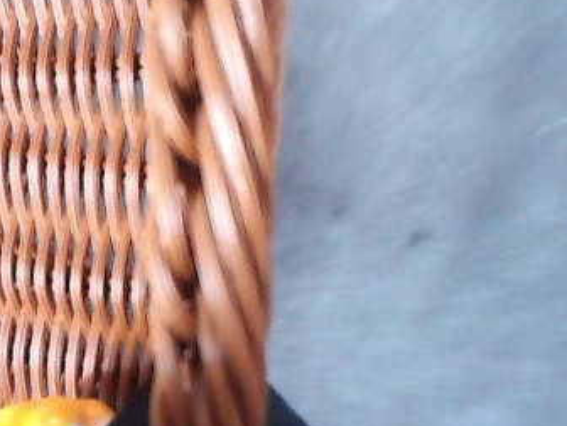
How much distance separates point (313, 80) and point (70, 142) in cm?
9.0

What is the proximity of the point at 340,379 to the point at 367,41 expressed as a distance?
101 millimetres

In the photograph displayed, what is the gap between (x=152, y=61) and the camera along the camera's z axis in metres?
0.088

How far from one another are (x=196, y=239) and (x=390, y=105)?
0.493 feet

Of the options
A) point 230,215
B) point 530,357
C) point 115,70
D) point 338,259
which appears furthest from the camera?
point 338,259

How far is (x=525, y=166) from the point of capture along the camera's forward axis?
213 mm

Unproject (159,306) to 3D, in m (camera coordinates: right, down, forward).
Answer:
(-0.015, 0.011, 0.089)

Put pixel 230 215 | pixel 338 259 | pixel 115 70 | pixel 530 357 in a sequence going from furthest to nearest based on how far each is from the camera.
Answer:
pixel 338 259 > pixel 530 357 > pixel 115 70 > pixel 230 215

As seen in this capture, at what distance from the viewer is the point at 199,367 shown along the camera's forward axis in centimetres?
8.9

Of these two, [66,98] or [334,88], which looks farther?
[334,88]

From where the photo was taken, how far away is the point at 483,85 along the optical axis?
220 mm

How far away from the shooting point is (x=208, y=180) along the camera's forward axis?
0.086 m

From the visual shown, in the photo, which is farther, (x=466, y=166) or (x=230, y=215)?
(x=466, y=166)

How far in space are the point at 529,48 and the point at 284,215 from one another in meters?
0.082

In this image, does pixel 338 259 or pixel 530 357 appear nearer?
pixel 530 357

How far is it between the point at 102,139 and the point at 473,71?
0.110m

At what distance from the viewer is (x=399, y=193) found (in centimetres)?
22.3

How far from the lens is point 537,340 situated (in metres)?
0.205

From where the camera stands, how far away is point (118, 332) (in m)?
0.166

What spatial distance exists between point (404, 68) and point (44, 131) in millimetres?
108

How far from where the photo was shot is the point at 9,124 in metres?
0.179

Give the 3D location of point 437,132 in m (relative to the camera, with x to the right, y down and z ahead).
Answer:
(0.044, -0.023, 0.222)

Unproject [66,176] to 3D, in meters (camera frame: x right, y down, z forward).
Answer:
(-0.050, -0.008, 0.171)
